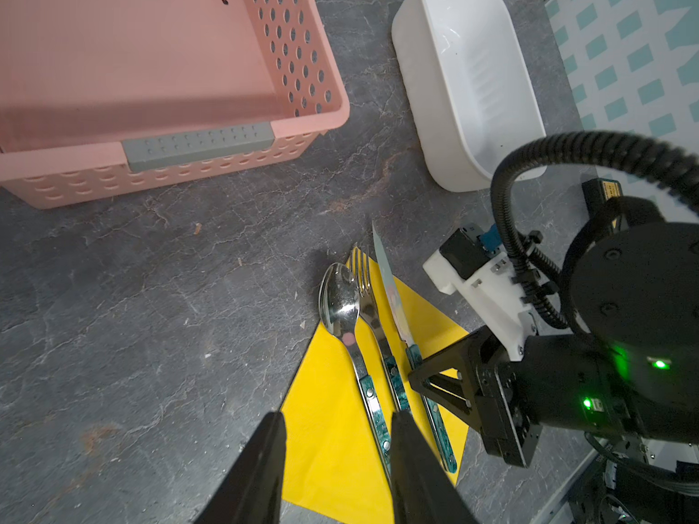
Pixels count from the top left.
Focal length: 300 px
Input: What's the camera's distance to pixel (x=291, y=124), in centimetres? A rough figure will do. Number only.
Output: 19
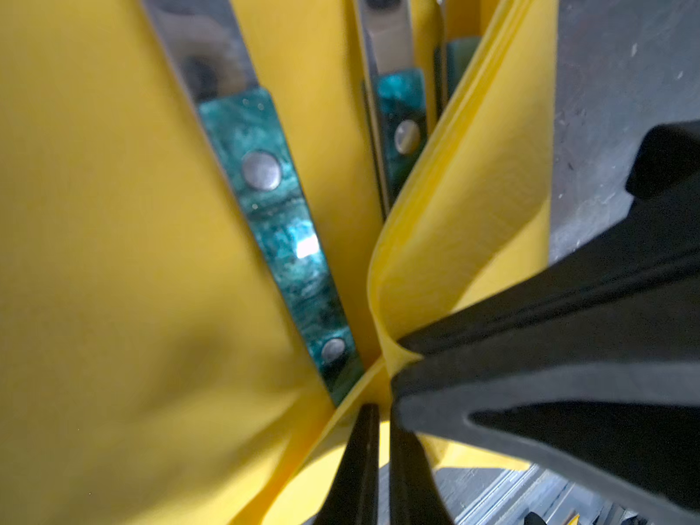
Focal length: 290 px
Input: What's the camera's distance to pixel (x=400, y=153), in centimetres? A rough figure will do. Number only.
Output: 6
